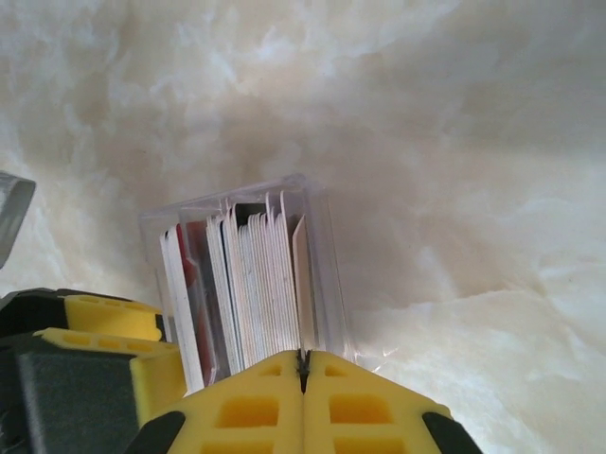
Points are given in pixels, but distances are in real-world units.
Input: What distance is there between the point at 168,324 and the point at 172,121? Use a full sentence.
Output: The 3D distance between the point at 168,324 and the point at 172,121 comes to 11.8 cm.
Input: What is the distance between the camera and the point at 270,43? Use a full sentence.
Output: The distance from the camera to the point at 270,43 is 18.7 cm.
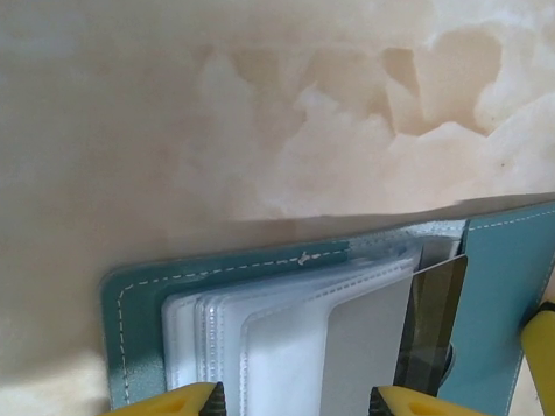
Input: What distance is there between the point at 336,388 and the point at 507,61? Use a full sentence.
Output: The 3D distance between the point at 336,388 and the point at 507,61 comes to 10.0 cm.
Input: What is the distance between the camera and the point at 336,388? Use a full sentence.
Output: The distance from the camera to the point at 336,388 is 12.0 cm.
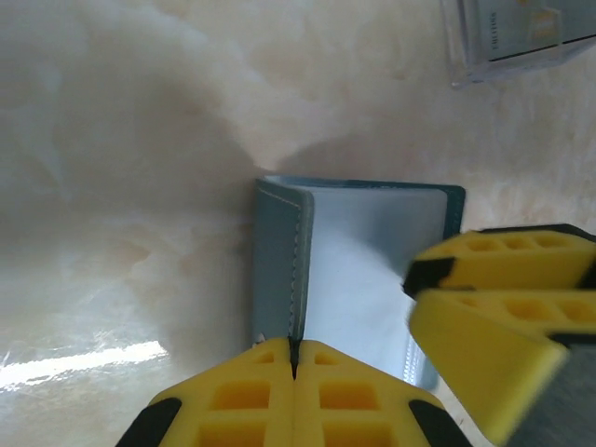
Input: What distance is there between the point at 273,74 and the point at 519,128? Use a full sentence.
Output: The 3D distance between the point at 273,74 and the point at 519,128 comes to 20.7 cm.
Input: What is the distance between the camera and the point at 286,261? Use a full sentence.
Output: The distance from the camera to the point at 286,261 is 10.8 cm.
